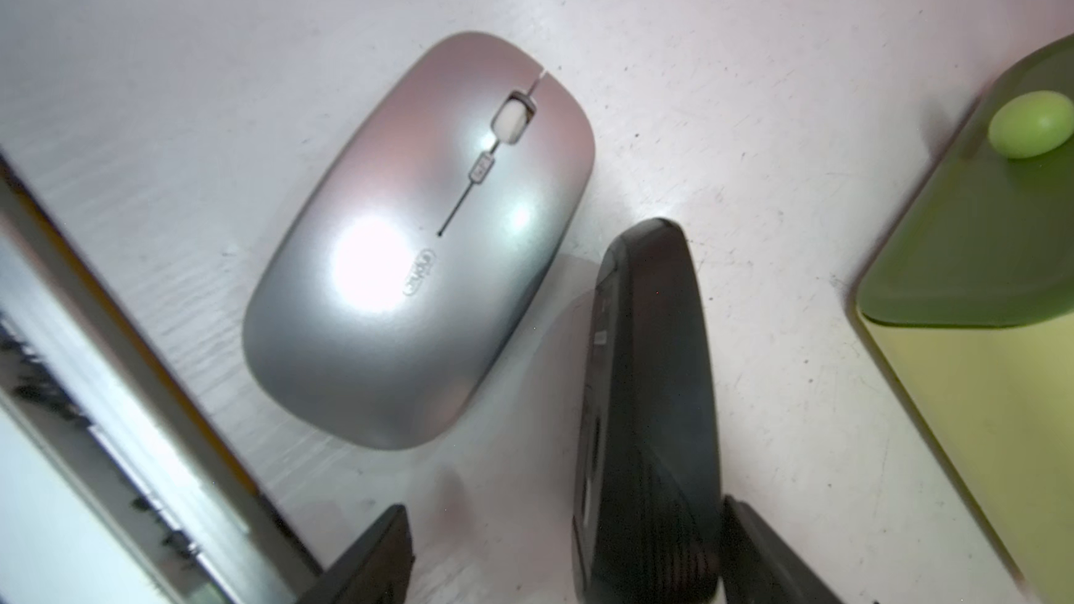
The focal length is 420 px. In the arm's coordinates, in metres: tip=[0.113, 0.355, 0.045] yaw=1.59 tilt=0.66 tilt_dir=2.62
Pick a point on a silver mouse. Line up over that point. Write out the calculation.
Silver mouse: pixel (422, 242)
Going straight down, the gripper lands at: (575, 527)
Offset right in the picture ≈ -0.035 m
Offset up in the picture ≈ 0.061 m
Picture right, in the arm's axes = (cos(yaw), sin(yaw)) = (cos(1.59), sin(1.59)) = (-0.019, 1.000)
Picture up, in the arm's axes = (-sin(yaw), cos(yaw)) = (-1.000, -0.019)
Move = offset right * picture right + offset up * picture up = -0.035 * (-0.019, 1.000) + 0.061 * (-1.000, -0.019) = (-0.060, -0.036) m
New position = tip + move = (0.113, 0.355) + (-0.060, -0.036) = (0.053, 0.319) m
Distance to move = sqrt((-0.060)^2 + (-0.036)^2) = 0.070 m
Lined up before the move (within 0.02 m)? 0.070 >= 0.02, so no
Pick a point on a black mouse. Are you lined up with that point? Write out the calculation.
Black mouse: pixel (648, 433)
Going straight down, the gripper lands at: (575, 527)
Offset right in the picture ≈ 0.005 m
Offset up in the picture ≈ 0.024 m
Picture right, in the arm's axes = (cos(yaw), sin(yaw)) = (cos(1.59), sin(1.59)) = (-0.019, 1.000)
Picture up, in the arm's axes = (-sin(yaw), cos(yaw)) = (-1.000, -0.019)
Move = offset right * picture right + offset up * picture up = 0.005 * (-0.019, 1.000) + 0.024 * (-1.000, -0.019) = (-0.024, 0.005) m
New position = tip + move = (0.113, 0.355) + (-0.024, 0.005) = (0.089, 0.360) m
Distance to move = sqrt((-0.024)^2 + 0.005^2) = 0.025 m
Lined up (within 0.02 m)? 0.025 >= 0.02, so no
